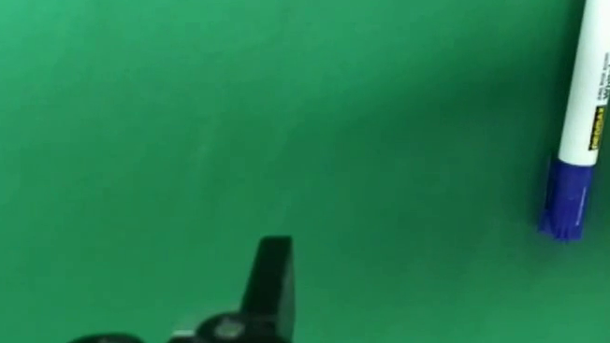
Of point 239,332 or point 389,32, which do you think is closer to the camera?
point 239,332

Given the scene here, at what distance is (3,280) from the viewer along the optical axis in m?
0.318

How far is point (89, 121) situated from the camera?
0.954 feet

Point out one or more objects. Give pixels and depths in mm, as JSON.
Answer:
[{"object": "marker", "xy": [590, 77], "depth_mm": 264}]

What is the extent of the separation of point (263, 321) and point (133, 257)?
0.661 ft

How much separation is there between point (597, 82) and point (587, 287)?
0.102 meters

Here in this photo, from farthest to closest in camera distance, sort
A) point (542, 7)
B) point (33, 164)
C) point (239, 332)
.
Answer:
point (33, 164)
point (542, 7)
point (239, 332)

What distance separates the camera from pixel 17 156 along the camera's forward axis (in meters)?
0.297

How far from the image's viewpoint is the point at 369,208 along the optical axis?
301 mm

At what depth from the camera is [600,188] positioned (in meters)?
0.293

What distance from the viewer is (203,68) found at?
281mm

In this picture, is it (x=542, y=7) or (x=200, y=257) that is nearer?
(x=542, y=7)

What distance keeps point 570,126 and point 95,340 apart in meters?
0.219

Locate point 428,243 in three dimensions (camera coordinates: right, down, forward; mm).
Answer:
(56, 33, 306)

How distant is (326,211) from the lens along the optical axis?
0.991 feet

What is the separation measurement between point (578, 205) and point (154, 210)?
0.182 metres

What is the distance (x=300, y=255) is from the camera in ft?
1.017

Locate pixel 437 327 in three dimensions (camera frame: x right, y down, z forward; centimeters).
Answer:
(6.3, 7.4, 32.1)
